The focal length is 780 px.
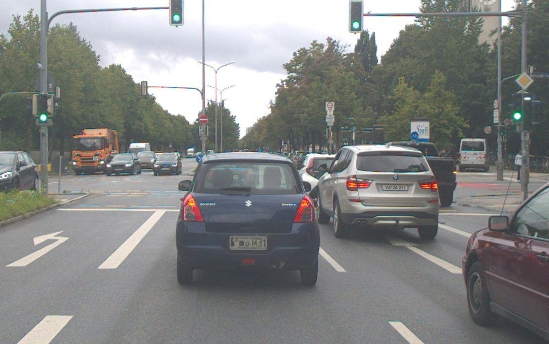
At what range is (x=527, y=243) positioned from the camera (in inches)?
250

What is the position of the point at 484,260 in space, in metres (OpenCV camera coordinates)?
(1.94, 0.78, 7.33)

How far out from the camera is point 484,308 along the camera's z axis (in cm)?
727

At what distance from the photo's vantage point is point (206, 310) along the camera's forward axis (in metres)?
8.37

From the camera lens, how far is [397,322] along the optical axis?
7184mm

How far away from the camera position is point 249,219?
28.0ft

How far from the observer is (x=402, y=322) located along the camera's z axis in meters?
7.16

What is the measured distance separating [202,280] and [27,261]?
3.06 m

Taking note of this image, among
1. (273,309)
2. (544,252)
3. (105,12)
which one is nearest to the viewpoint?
(544,252)

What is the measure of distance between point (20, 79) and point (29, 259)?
5688 centimetres

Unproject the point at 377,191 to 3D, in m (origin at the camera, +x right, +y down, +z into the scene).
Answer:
(1.78, 0.31, 13.54)

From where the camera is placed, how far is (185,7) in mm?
23797

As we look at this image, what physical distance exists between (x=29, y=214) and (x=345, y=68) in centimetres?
5156

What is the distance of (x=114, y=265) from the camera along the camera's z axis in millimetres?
10545

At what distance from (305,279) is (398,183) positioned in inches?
199

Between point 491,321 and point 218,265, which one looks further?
point 218,265

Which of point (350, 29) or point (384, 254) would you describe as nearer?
point (384, 254)

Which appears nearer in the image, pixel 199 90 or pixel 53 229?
pixel 53 229

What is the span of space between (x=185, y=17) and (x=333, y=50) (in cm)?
5391

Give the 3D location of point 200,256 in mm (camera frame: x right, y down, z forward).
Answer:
(-811, 878, 8466)

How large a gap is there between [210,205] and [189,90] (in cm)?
4505

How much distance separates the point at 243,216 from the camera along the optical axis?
27.9ft

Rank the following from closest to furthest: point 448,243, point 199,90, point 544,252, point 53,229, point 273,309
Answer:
point 544,252 < point 273,309 < point 448,243 < point 53,229 < point 199,90
